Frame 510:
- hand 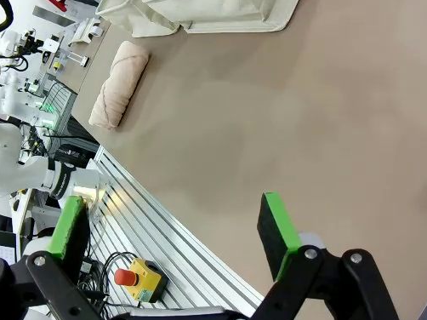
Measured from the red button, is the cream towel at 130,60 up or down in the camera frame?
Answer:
up
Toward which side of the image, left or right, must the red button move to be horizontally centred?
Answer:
right
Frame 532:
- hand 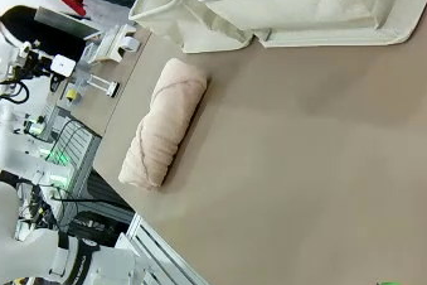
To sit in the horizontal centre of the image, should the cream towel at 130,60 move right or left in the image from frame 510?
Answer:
right
